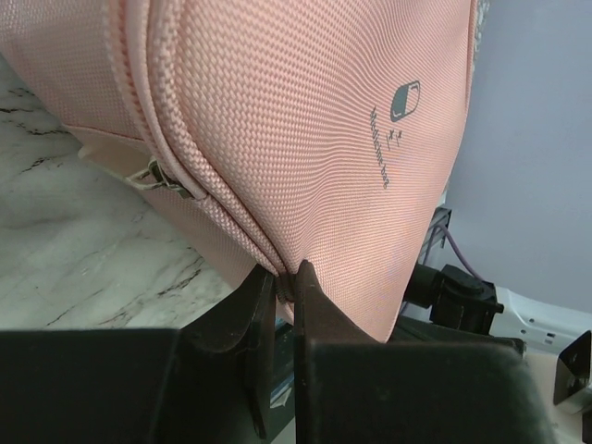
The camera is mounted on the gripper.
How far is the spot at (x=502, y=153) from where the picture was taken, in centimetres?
69.9cm
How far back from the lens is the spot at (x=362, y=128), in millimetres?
155mm
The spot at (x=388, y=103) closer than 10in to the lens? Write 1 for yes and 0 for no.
1
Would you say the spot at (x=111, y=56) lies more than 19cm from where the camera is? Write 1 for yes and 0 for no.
0
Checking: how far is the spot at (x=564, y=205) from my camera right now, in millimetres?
664mm
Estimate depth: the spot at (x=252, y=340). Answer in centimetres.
6.9cm
